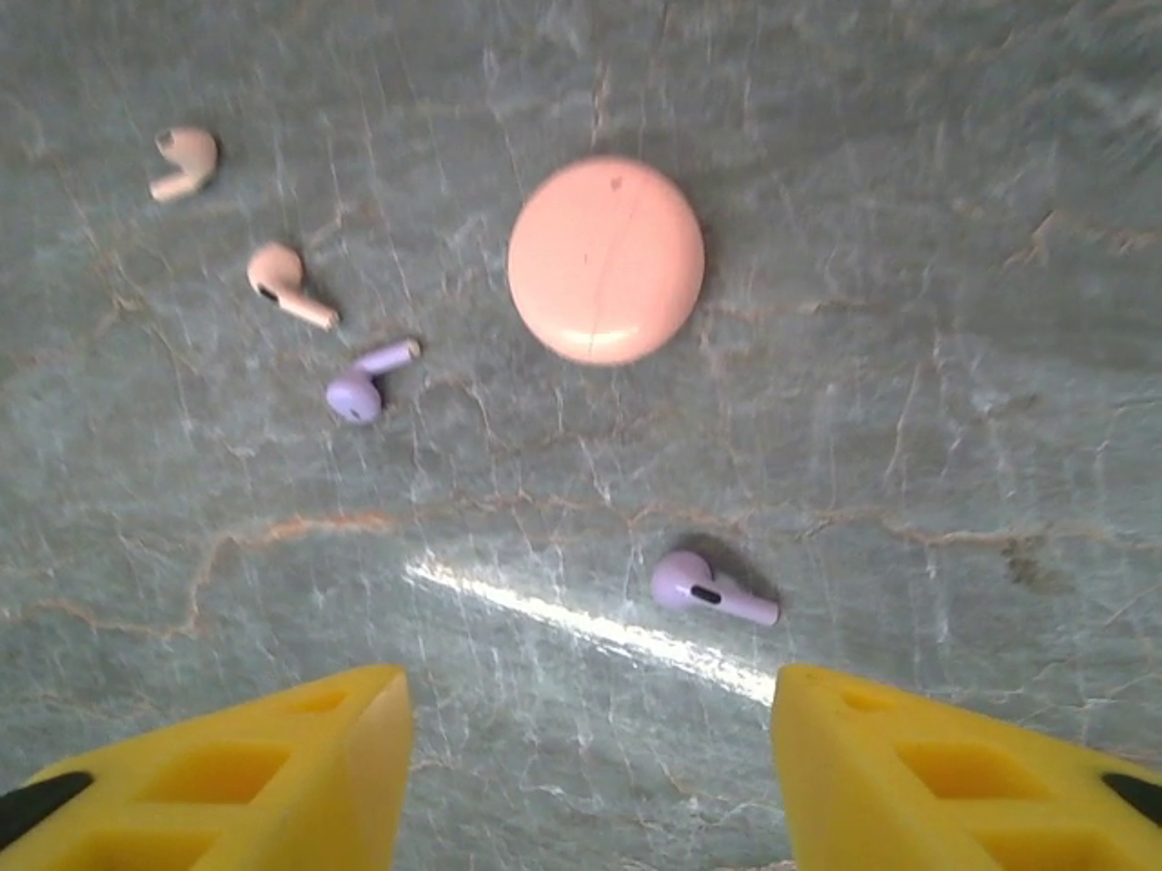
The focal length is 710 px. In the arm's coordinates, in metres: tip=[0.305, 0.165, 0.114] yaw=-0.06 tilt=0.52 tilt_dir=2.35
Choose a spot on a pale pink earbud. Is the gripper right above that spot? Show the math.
Pale pink earbud: at (187, 146)
Going straight down, the gripper lands at: (738, 525)
Error right in the image ≈ -0.172 m
Error up in the image ≈ 0.109 m
Image right, in the arm's axes = (cos(yaw), sin(yaw)) = (cos(-0.06), sin(-0.06)) = (0.998, -0.060)
Image up, in the arm's axes = (-sin(yaw), cos(yaw)) = (0.060, 0.998)
Move = error right * image right + error up * image up = -0.172 * (0.998, -0.060) + 0.109 * (0.060, 0.998) = (-0.165, 0.119) m
New position = tip + move = (0.305, 0.165) + (-0.165, 0.119) = (0.140, 0.284) m
Length of the move = sqrt((-0.165)^2 + 0.119^2) = 0.203 m
Lined up (within 0.02 m)? 0.203 >= 0.02, so no
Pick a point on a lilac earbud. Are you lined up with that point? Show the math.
Lilac earbud: at (353, 398)
Going straight down, the gripper lands at: (738, 525)
Error right in the image ≈ -0.113 m
Error up in the image ≈ 0.030 m
Image right, in the arm's axes = (cos(yaw), sin(yaw)) = (cos(-0.06), sin(-0.06)) = (0.998, -0.060)
Image up, in the arm's axes = (-sin(yaw), cos(yaw)) = (0.060, 0.998)
Move = error right * image right + error up * image up = -0.113 * (0.998, -0.060) + 0.030 * (0.060, 0.998) = (-0.111, 0.037) m
New position = tip + move = (0.305, 0.165) + (-0.111, 0.037) = (0.194, 0.202) m
Length of the move = sqrt((-0.111)^2 + 0.037^2) = 0.117 m
Lined up (within 0.02 m)? 0.117 >= 0.02, so no
